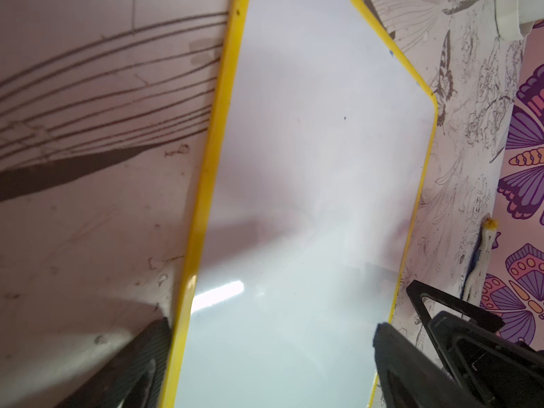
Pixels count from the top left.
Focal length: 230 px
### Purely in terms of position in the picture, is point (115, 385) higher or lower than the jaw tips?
Lower.

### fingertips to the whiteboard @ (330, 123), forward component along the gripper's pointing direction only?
7.3 centimetres.

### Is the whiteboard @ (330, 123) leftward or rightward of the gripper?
Right.

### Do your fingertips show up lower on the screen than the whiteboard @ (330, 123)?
Yes.

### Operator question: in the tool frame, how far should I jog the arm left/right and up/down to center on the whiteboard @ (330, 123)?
Right by 3.2 centimetres and up by 6.7 centimetres.

